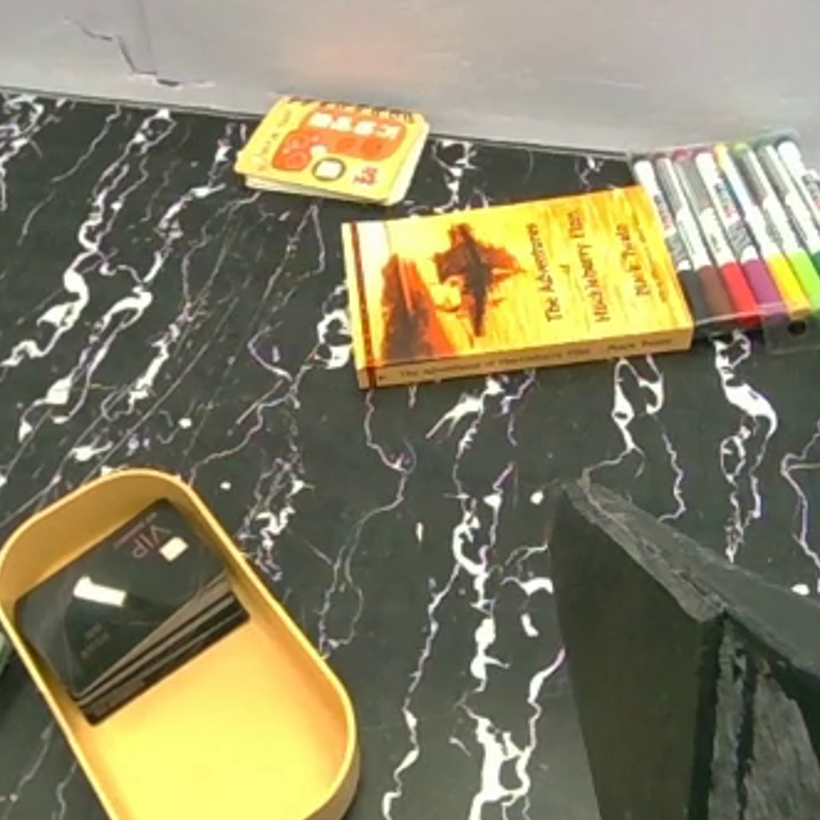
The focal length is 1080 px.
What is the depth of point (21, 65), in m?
0.81
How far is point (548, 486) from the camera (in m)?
0.53
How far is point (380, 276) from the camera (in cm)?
60.2
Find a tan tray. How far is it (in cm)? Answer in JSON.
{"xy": [221, 761], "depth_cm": 45.4}
